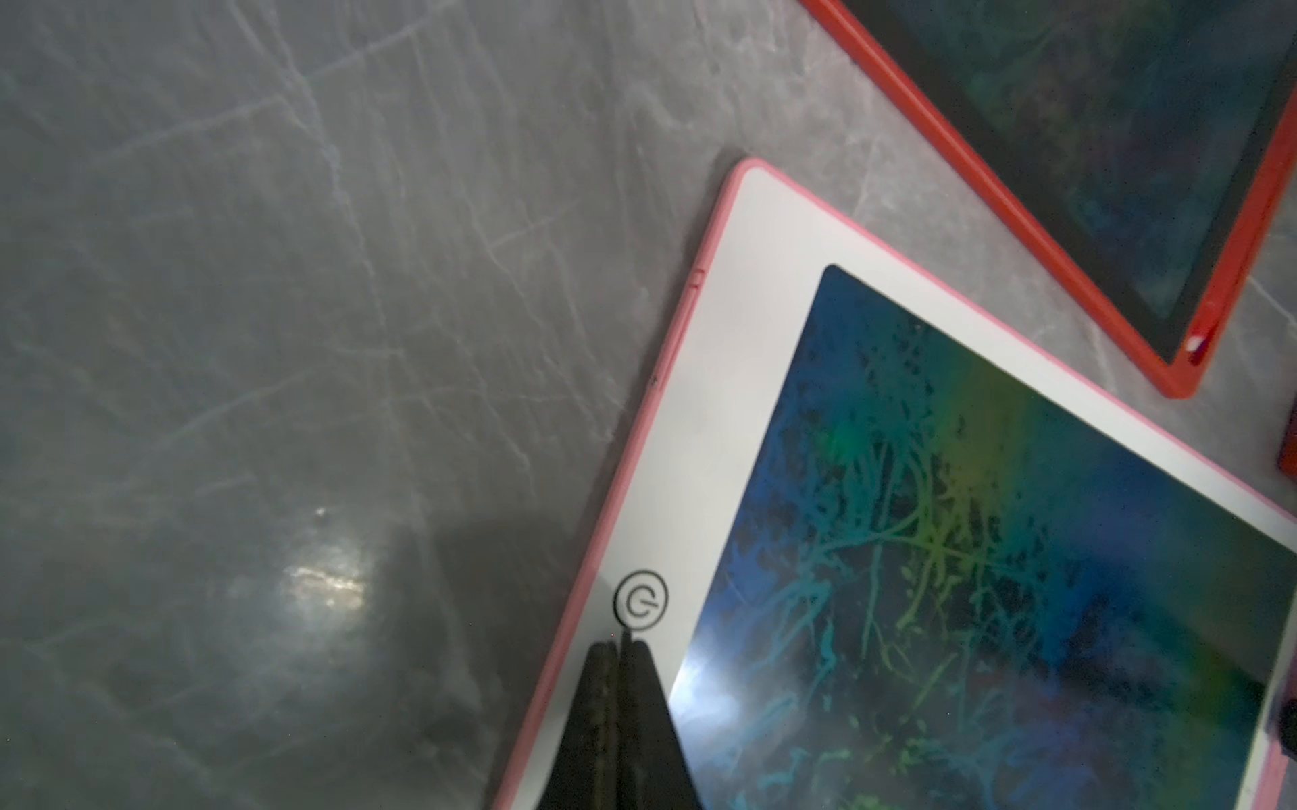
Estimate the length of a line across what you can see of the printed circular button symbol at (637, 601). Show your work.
True size ~ 1.2 cm
Opposite edges: (613, 601), (668, 601)
Apparent size = 668 - 613 = 55 px
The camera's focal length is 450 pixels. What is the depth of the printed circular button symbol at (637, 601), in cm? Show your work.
Depth = focal length * true size / apparent size = 450 * 1.2 / 55 = 9.8 cm
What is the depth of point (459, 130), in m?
0.09
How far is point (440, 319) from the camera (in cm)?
8.7
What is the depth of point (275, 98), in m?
0.08
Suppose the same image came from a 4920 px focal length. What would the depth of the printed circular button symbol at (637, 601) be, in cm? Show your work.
Depth = focal length * true size / apparent size = 4920 * 1.2 / 55 = 107.3 cm
